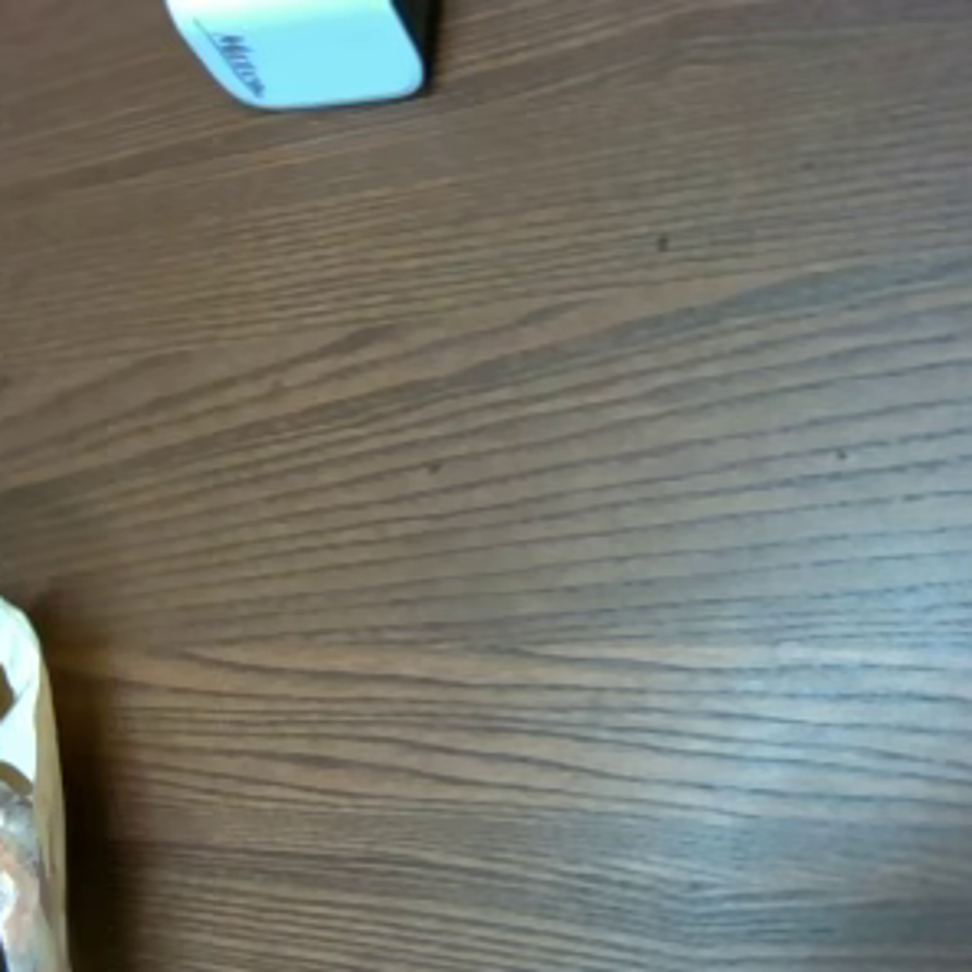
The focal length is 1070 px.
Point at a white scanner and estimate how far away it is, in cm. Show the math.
Location: (299, 54)
Endpoints: (198, 55), (427, 55)
Size in the image = 427 − 198 = 229 px
Real size ≈ 8.9 cm
Distance from the camera = focal length × real size ÷ size in the image = 1070 × 8.9 ÷ 229 = 41.6 cm
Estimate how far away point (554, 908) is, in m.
0.343
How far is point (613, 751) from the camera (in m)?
0.343
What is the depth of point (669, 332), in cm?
35.7
